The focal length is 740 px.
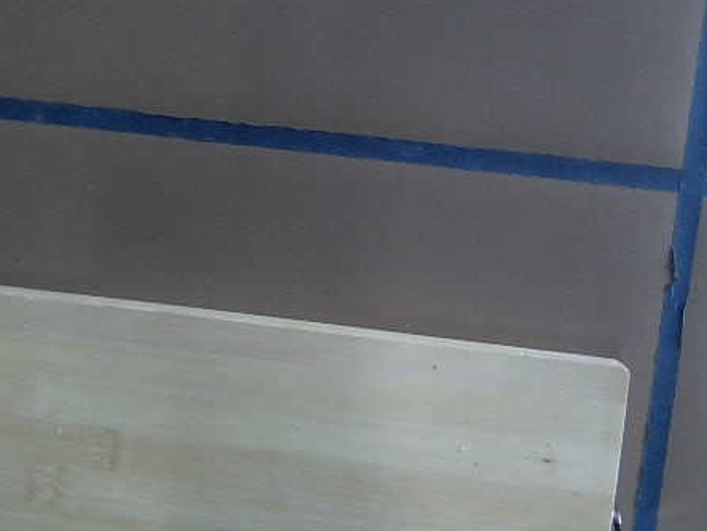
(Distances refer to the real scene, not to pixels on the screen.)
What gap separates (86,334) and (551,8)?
246 millimetres

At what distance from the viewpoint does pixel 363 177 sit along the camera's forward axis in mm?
324

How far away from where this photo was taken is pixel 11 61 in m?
0.331

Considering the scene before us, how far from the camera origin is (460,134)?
0.320 meters

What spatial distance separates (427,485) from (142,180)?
183 mm

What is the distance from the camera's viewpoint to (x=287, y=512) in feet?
1.066

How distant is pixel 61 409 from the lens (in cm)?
32.8

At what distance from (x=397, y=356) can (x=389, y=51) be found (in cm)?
13.2

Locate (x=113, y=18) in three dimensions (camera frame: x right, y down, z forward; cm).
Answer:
(-10.7, -11.0, 32.6)

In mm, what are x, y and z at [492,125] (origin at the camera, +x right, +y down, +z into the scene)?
(61, -61, 318)

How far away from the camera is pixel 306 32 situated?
0.320 metres

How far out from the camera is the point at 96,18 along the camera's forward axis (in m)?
0.326

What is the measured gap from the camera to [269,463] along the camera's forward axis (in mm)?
324

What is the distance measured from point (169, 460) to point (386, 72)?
0.635 feet

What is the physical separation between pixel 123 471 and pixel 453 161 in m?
0.198

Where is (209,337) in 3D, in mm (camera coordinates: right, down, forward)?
(-62, 31, 322)

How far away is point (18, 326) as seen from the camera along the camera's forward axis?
327 mm

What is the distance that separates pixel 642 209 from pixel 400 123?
0.367ft

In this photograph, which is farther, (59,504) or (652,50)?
(59,504)
